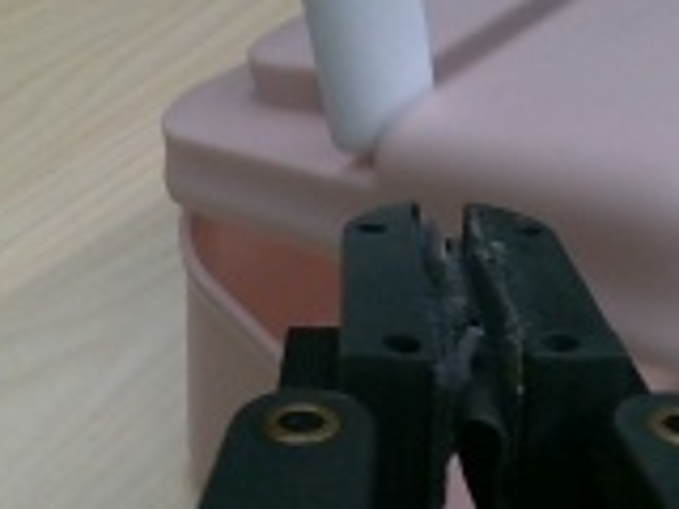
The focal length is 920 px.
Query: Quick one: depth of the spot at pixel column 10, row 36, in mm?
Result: That's 425 millimeters.
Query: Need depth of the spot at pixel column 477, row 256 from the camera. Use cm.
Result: Roughly 9.8 centimeters from the viewpoint.
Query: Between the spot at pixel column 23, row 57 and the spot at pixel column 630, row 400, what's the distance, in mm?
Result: 396 millimeters
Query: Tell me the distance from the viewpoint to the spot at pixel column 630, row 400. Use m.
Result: It's about 0.073 meters away.
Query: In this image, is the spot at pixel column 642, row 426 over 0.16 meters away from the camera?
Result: No
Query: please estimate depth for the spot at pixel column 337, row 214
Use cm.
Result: 18.5 centimeters.
